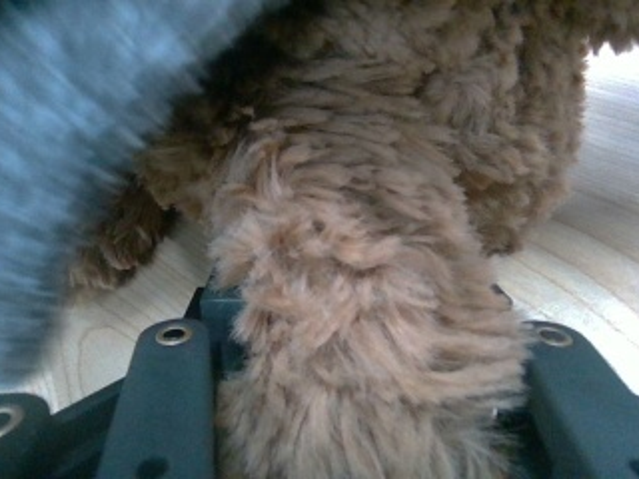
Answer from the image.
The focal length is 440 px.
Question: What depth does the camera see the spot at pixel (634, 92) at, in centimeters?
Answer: About 16.4 cm from the camera.

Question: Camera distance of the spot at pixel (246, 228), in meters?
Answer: Roughly 0.070 m.

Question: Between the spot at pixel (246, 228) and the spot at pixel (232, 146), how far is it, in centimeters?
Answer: Around 1.8 cm.

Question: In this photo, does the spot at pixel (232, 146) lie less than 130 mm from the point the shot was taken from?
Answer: Yes

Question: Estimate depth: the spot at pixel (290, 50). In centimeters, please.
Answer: 7.6 cm.

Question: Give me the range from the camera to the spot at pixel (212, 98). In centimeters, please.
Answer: Around 7.9 cm.

